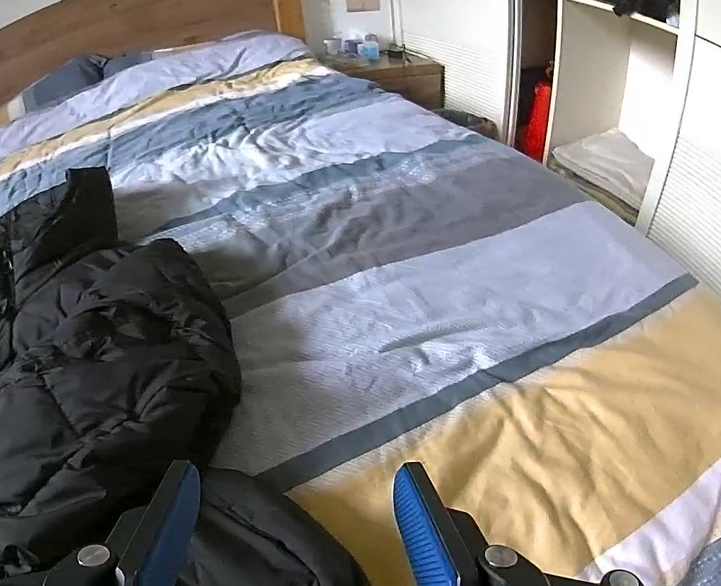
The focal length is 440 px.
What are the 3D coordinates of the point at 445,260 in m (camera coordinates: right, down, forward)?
(0.098, -0.038, 0.501)

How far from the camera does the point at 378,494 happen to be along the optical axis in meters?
0.301

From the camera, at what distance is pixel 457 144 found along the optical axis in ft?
2.424

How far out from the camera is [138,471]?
0.248 meters

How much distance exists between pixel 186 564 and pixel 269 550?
55mm

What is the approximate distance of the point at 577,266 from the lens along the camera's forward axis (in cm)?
49.4

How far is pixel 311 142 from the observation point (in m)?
0.799

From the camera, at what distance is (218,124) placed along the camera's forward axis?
37.05 inches

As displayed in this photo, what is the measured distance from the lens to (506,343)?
1.348 ft

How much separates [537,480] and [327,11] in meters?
2.077

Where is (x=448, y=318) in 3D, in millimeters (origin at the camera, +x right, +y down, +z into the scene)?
(88, 24, 433)

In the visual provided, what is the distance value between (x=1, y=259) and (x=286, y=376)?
17.73 inches

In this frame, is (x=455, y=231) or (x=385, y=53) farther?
(x=385, y=53)

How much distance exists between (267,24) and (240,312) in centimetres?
168.1

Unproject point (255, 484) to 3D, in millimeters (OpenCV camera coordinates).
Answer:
(-70, 131, 275)

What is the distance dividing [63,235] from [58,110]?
3.623 ft

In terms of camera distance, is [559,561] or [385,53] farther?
[385,53]

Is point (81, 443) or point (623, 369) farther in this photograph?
point (623, 369)

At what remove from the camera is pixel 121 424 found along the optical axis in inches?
10.03

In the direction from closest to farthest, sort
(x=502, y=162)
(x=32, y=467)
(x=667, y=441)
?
(x=32, y=467) → (x=667, y=441) → (x=502, y=162)

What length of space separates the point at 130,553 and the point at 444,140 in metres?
0.788

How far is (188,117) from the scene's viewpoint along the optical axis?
1020 mm

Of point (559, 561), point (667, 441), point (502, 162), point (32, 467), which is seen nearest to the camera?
point (32, 467)
